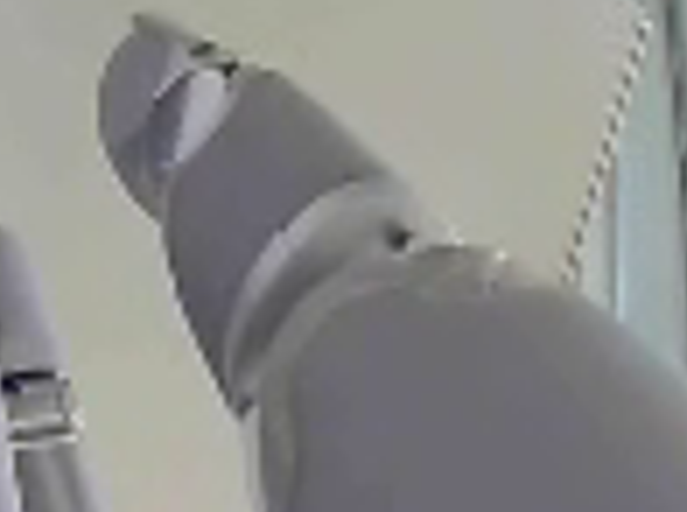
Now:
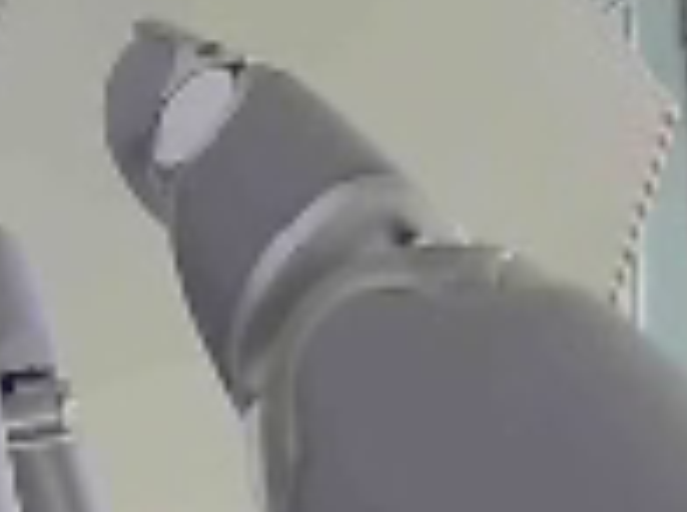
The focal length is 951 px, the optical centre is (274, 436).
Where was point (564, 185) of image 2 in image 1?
[534, 102]
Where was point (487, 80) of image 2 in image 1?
out of view
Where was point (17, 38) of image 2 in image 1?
out of view
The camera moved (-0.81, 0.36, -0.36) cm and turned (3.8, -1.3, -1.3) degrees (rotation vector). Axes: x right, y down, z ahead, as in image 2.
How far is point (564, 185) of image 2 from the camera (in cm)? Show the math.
Match in image 1: (534, 102)
Lens distortion: too large to triangulate
Estimated depth ≈ 163.0 cm
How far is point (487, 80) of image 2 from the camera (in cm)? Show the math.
Match in image 1: out of view, so can't triangulate
Estimated depth ≈ 155.1 cm
